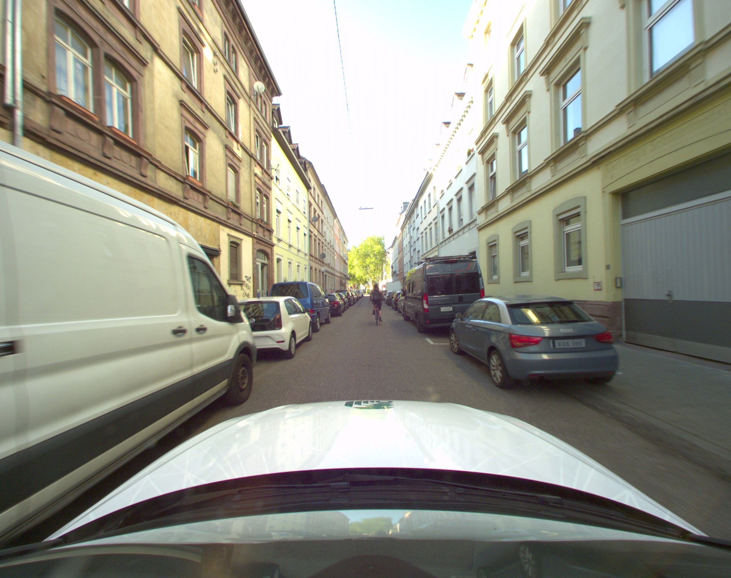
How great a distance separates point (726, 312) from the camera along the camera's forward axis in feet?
16.0

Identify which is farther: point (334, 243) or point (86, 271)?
point (334, 243)

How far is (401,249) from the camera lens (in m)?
53.9

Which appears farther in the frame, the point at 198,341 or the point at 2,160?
the point at 198,341

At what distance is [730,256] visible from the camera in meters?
4.81

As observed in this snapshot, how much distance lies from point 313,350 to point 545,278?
25.4ft

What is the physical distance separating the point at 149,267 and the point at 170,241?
447 millimetres

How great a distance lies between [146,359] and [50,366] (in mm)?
734

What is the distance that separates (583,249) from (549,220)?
1.86 metres

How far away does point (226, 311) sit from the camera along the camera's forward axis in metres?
3.96

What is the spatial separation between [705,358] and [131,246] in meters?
8.59

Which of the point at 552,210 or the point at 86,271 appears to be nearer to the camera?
the point at 86,271

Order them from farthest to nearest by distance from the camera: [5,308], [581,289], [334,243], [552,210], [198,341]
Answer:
1. [334,243]
2. [552,210]
3. [581,289]
4. [198,341]
5. [5,308]

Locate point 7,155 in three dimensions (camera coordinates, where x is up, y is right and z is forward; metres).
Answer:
(0.72, -1.94, 1.60)

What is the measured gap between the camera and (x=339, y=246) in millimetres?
59690

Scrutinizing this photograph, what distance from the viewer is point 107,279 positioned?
6.87 ft

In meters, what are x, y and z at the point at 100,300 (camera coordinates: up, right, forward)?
(-0.08, -1.82, 2.02)

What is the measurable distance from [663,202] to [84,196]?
8.84 metres

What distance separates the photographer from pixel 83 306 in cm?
190

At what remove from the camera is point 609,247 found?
6.97 metres

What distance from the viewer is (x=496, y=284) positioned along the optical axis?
13.4 metres

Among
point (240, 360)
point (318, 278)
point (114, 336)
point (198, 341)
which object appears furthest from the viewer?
point (318, 278)

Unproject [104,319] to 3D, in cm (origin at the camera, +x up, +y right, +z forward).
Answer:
(-21, -180, 203)
